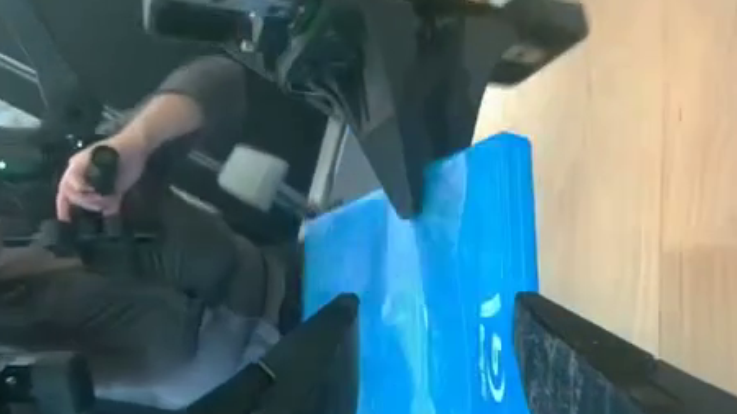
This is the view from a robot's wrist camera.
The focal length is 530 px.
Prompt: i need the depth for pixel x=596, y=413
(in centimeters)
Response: Roughly 7.5 cm.

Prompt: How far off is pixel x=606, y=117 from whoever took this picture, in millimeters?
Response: Roughly 307 mm.

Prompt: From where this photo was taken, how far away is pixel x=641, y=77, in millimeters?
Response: Roughly 298 mm.

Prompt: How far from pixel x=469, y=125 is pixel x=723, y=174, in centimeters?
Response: Roughly 13.2 cm.

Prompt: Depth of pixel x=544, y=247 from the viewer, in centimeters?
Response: Roughly 30.2 cm.

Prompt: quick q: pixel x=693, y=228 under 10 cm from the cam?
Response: No.

